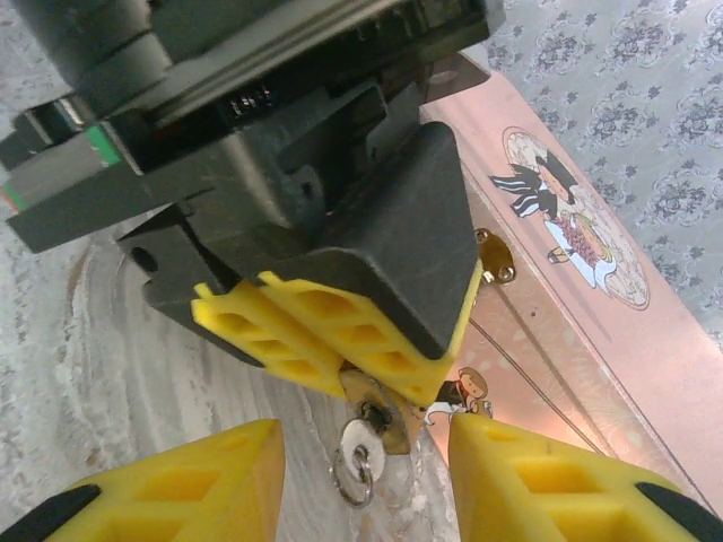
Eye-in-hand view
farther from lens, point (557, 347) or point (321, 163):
point (557, 347)
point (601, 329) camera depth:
0.16 m
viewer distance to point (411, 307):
0.08 m
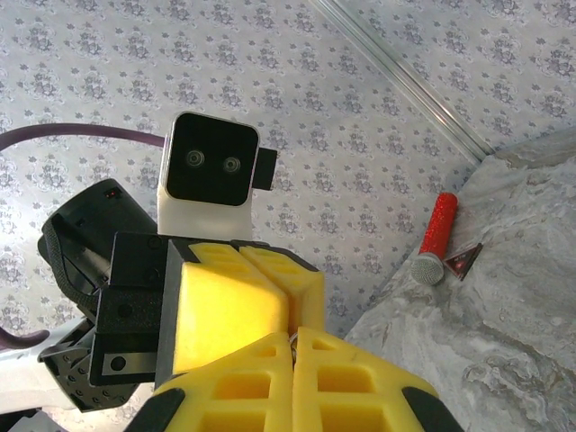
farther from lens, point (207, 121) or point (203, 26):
point (203, 26)
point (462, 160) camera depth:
0.80 m
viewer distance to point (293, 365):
0.07 m
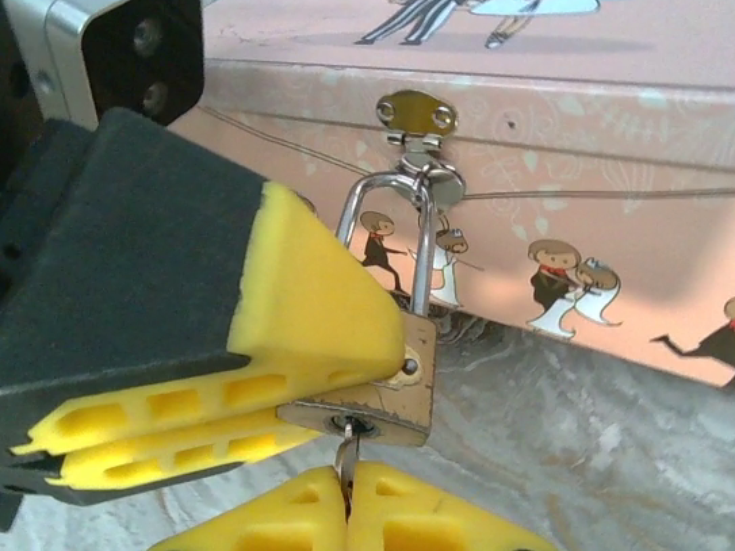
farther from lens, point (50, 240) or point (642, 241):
point (642, 241)
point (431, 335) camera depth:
0.11 m
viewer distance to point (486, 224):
0.15 m
